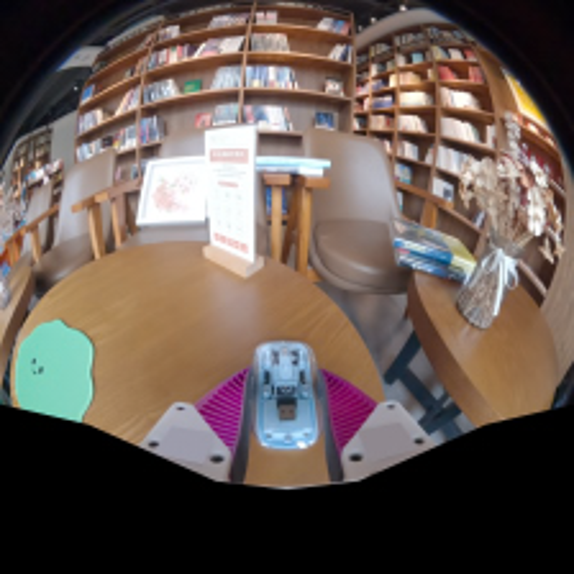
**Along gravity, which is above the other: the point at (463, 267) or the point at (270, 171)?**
It's the point at (270, 171).

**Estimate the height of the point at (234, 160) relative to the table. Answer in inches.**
Its height is 6.7 inches.

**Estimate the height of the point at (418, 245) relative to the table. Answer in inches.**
Its height is 1.8 inches.

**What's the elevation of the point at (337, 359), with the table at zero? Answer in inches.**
Its height is 0.0 inches.

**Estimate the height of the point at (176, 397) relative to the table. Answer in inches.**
Its height is 0.0 inches.

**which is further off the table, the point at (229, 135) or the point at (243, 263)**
The point at (229, 135) is higher.

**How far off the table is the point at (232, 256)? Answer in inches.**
It's 0.7 inches up.

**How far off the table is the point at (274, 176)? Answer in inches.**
Its height is 3.9 inches.

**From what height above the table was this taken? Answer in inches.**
The camera is at 7.6 inches.

